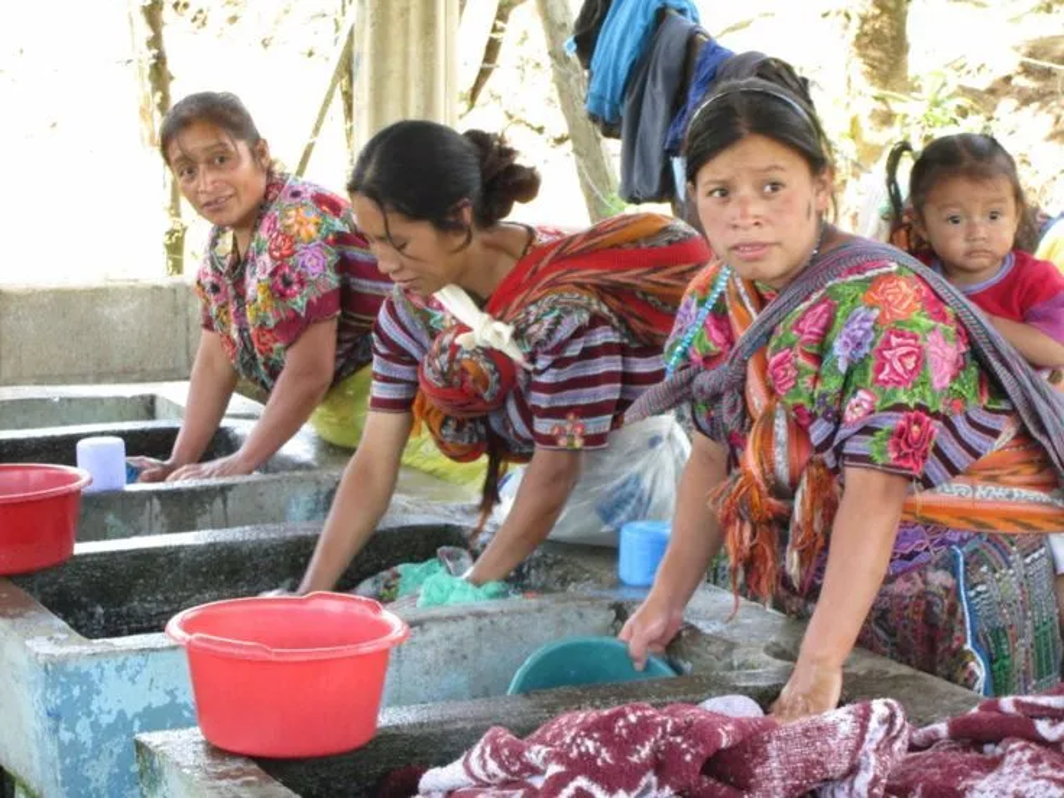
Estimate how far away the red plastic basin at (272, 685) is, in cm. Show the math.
Edges: (165, 632), (408, 632)
Real span ≈ 37.9 cm
Apparent span = 408 - 165 = 243 px
Focal length ≈ 1600 px
Depth = focal length × real span / apparent span = 1600 × 37.9 / 243 = 249.5 cm
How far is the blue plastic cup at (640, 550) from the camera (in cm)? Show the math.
Edges: (644, 520), (644, 588)
Real span ≈ 15.9 cm
Apparent span = 588 - 520 = 68 px
Depth = focal length × real span / apparent span = 1600 × 15.9 / 68 = 374.1 cm
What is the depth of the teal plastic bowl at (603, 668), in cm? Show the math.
Edges: (507, 690), (676, 670)
Real span ≈ 35.2 cm
Apparent span = √((676 - 507)² + (690 - 670)²) = 170 px
Depth = focal length × real span / apparent span = 1600 × 35.2 / 170 = 331.3 cm
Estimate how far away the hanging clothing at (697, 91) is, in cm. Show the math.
Edges: (725, 46), (667, 151)
Real span ≈ 40.4 cm
Apparent span = √((725 - 667)² + (151 - 46)²) = 120 px
Depth = focal length × real span / apparent span = 1600 × 40.4 / 120 = 538.7 cm
